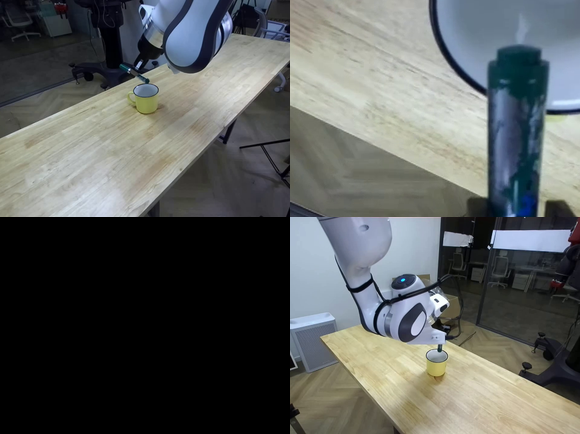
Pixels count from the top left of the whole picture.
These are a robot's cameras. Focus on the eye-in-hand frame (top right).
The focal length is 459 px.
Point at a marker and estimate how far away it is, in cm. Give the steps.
Pixel: (514, 124)
Edge pixels: (488, 164), (540, 168)
Size in pixels = sqrt((540 - 488)^2 + (168 - 164)^2) = 52 px
Actual size ≈ 1.7 cm
Depth = focal length * actual size / size in pixels = 459 * 1.7 / 52 = 15.0 cm
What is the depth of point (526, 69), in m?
0.133
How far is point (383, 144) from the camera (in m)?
0.399
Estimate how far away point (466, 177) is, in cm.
40.9
